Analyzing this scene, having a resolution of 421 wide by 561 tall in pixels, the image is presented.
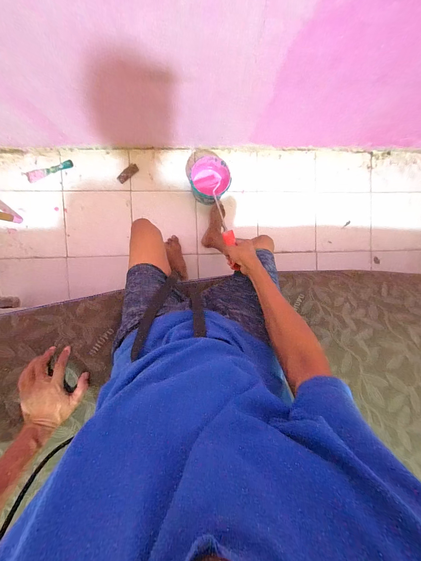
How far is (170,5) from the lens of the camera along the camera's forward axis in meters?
0.492

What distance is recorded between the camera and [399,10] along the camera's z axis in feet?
1.870

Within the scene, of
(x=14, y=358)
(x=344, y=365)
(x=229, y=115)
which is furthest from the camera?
(x=229, y=115)

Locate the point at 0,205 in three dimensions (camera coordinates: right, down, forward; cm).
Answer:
(-93.8, -33.6, 102.4)

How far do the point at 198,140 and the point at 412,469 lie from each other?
1.254 meters

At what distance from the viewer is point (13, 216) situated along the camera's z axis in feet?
3.328

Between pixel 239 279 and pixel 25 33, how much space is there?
0.820 meters

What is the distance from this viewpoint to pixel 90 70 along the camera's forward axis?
2.252ft

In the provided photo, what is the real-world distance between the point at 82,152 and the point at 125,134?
0.216m

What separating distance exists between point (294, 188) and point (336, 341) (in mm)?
910

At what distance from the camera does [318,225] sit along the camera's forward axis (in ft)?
3.836

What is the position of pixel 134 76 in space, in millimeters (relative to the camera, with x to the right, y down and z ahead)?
(-232, -621, 697)

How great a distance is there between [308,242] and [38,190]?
1.309 meters

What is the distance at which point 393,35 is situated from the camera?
61.6 cm

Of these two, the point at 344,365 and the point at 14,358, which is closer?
the point at 14,358

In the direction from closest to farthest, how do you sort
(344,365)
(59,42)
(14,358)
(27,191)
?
(14,358), (344,365), (59,42), (27,191)

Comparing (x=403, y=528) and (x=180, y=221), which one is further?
(x=180, y=221)

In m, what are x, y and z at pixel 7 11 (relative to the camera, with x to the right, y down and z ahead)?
(-0.458, -0.608, 0.518)

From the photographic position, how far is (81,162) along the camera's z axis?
1.040 m

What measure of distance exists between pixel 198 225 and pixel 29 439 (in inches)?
36.53

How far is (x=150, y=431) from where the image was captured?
30.7 cm

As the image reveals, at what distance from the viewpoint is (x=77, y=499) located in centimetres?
26.5

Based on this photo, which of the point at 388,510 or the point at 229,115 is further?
the point at 229,115
